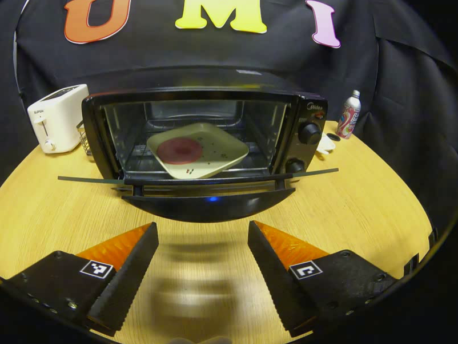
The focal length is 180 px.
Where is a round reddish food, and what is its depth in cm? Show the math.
Position in the image: (180, 150)
Edge pixels: (157, 150), (201, 150)
Span in the image = 201 − 157 = 44 px
Physical span ≈ 7.2 cm
Depth = focal length × physical span / span in the image = 180 × 7.2 / 44 = 29.5 cm
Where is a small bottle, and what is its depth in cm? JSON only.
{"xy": [353, 105], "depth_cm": 39.7}
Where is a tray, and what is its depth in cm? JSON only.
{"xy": [225, 150], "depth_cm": 28.6}
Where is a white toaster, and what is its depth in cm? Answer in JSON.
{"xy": [56, 113], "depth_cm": 29.4}
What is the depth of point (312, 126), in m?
0.214
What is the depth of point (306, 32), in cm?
48.5
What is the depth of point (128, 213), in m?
0.244
